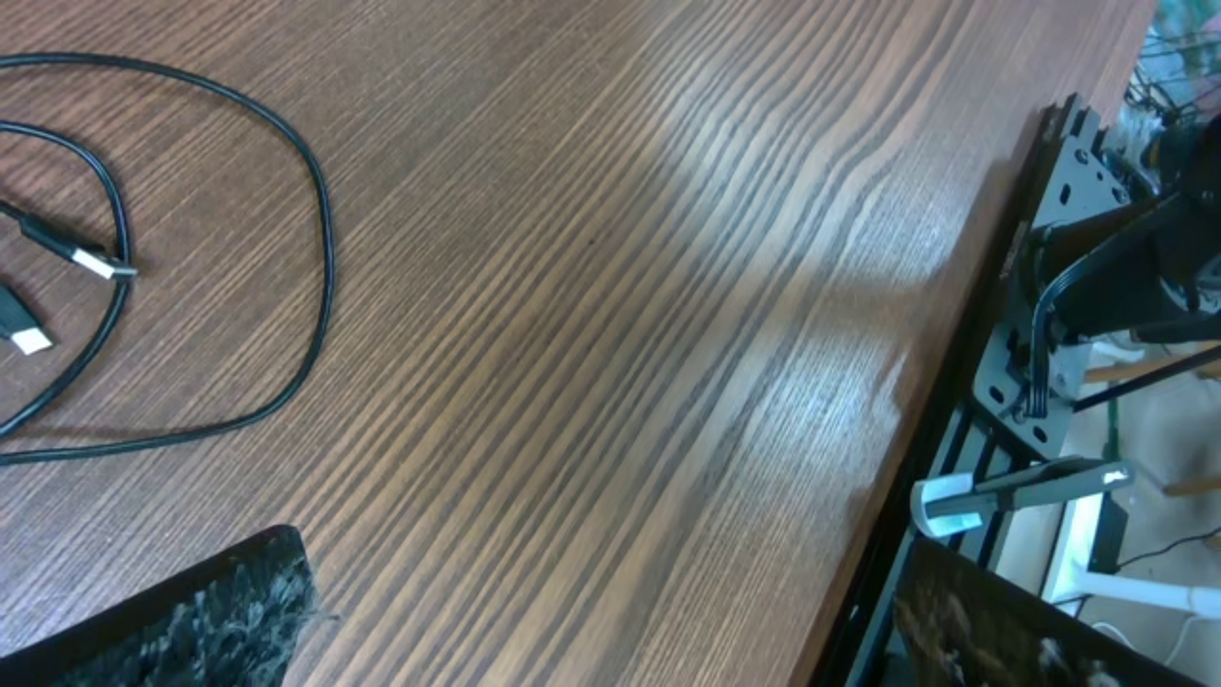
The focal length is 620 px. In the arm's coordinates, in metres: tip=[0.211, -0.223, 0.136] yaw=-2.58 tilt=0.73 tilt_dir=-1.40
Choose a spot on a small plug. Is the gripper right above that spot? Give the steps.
Small plug: at (23, 333)
Where the gripper would land: (477, 510)
Gap right in the picture ≈ -0.146 m
Gap up in the picture ≈ 0.055 m
Picture right, in the arm's axes = (cos(yaw), sin(yaw)) = (cos(-2.58), sin(-2.58)) = (-0.846, -0.533)
Picture up, in the arm's axes = (-sin(yaw), cos(yaw)) = (0.533, -0.846)
Move = gap right * picture right + gap up * picture up = -0.146 * (-0.846, -0.533) + 0.055 * (0.533, -0.846) = (0.153, 0.031) m
Target = tip + move = (0.211, -0.223) + (0.153, 0.031) = (0.364, -0.192) m
Distance to move = sqrt(0.153^2 + 0.031^2) = 0.156 m
Lined up (within 0.02 m)? 0.156 >= 0.02, so no
